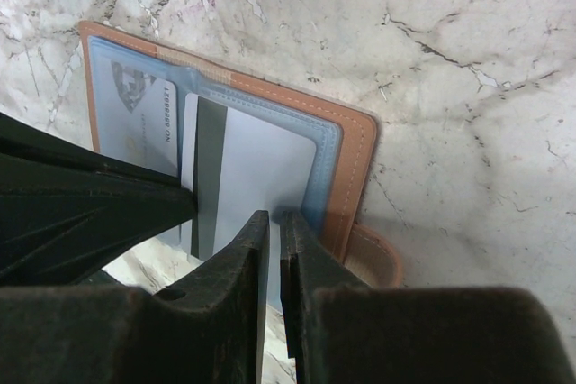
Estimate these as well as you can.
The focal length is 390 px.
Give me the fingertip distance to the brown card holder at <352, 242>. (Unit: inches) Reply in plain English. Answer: The distance from the fingertips to the brown card holder at <352, 242> is 1.2in.
